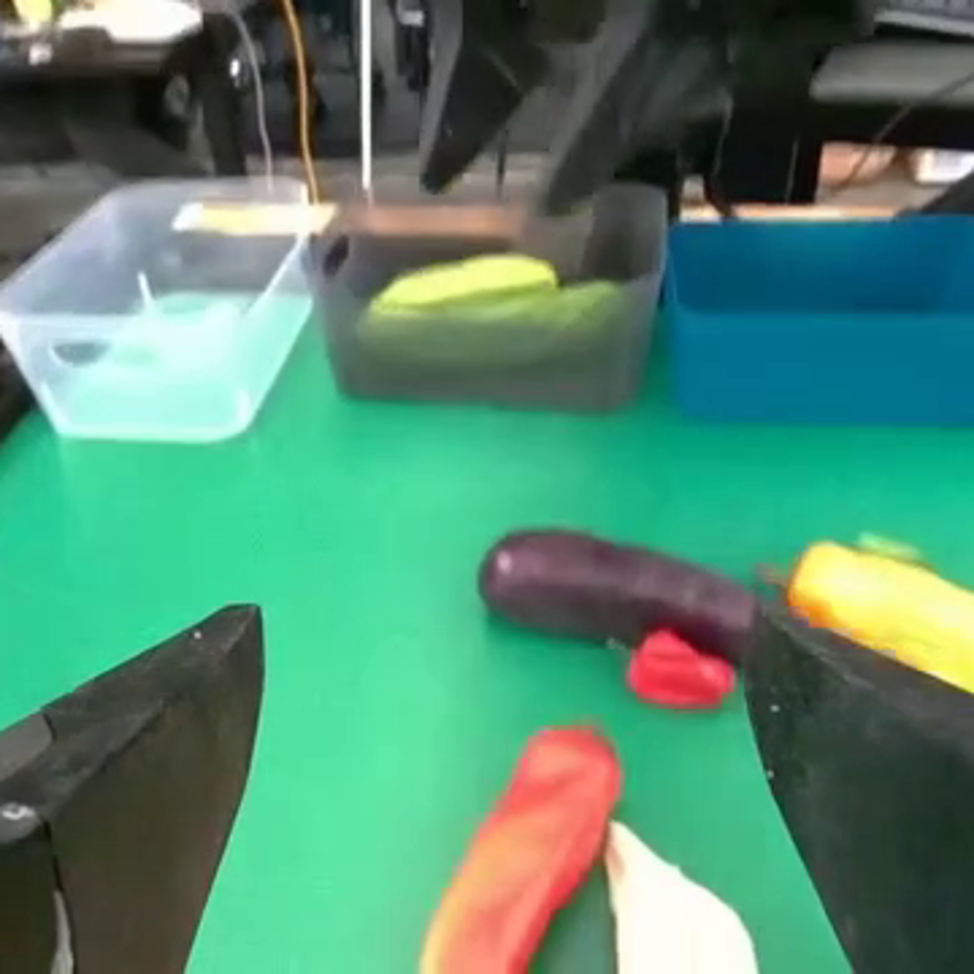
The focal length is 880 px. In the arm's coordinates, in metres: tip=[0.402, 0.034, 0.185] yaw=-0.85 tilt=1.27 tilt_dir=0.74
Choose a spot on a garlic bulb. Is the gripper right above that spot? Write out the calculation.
Garlic bulb: at (677, 910)
Where the gripper would land: below the image
Error right in the image ≈ 0.048 m
Error up in the image ≈ 0.047 m
Image right, in the arm's axes = (cos(yaw), sin(yaw)) = (cos(-0.85), sin(-0.85)) = (0.660, -0.751)
Image up, in the arm's axes = (-sin(yaw), cos(yaw)) = (0.751, 0.660)
Move = error right × image right + error up × image up = 0.048 × (0.660, -0.751) + 0.047 × (0.751, 0.660) = (0.067, -0.005) m
New position = tip + move = (0.402, 0.034) + (0.067, -0.005) = (0.469, 0.029) m
Length of the move = √(0.067² + (-0.005)²) = 0.067 m
Lined up (within 0.02 m)? 0.067 ≥ 0.02, so no
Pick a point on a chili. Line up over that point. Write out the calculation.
Chili: at (531, 831)
Where the gripper would land: below the image
Error right in the image ≈ 0.009 m
Error up in the image ≈ 0.073 m
Image right, in the arm's axes = (cos(yaw), sin(yaw)) = (cos(-0.85), sin(-0.85)) = (0.660, -0.751)
Image up, in the arm's axes = (-sin(yaw), cos(yaw)) = (0.751, 0.660)
Move = error right × image right + error up × image up = 0.009 × (0.660, -0.751) + 0.073 × (0.751, 0.660) = (0.061, 0.041) m
New position = tip + move = (0.402, 0.034) + (0.061, 0.041) = (0.463, 0.075) m
Length of the move = √(0.061² + 0.041²) = 0.073 m
Lined up already (within 0.02 m)? 0.073 ≥ 0.02, so no
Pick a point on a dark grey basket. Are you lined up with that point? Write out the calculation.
Dark grey basket: at (496, 344)
Where the gripper would land: below the image
Error right in the image ≈ 0.017 m
Error up in the image ≈ 0.355 m
Image right, in the arm's axes = (cos(yaw), sin(yaw)) = (cos(-0.85), sin(-0.85)) = (0.660, -0.751)
Image up, in the arm's axes = (-sin(yaw), cos(yaw)) = (0.751, 0.660)
Move = error right × image right + error up × image up = 0.017 × (0.660, -0.751) + 0.355 × (0.751, 0.660) = (0.278, 0.222) m
New position = tip + move = (0.402, 0.034) + (0.278, 0.222) = (0.680, 0.256) m
Length of the move = √(0.278² + 0.222²) = 0.356 m
Lined up (within 0.02 m)? 0.356 ≥ 0.02, so no
